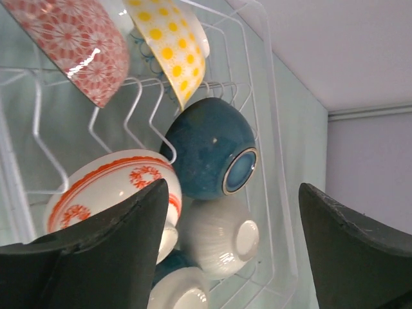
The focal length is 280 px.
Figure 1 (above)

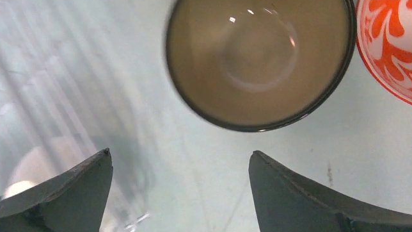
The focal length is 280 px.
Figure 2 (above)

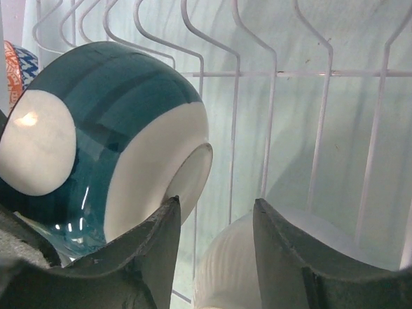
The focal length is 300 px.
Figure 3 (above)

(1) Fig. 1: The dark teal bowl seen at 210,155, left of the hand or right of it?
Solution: left
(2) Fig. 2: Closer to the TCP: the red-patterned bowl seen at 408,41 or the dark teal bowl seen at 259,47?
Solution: the dark teal bowl
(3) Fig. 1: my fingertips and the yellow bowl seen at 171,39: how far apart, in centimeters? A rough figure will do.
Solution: 14 cm
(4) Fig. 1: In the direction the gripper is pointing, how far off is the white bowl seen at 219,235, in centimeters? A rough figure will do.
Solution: 6 cm
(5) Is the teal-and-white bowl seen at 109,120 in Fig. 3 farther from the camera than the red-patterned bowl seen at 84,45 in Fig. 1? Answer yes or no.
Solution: no
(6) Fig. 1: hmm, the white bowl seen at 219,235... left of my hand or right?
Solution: left
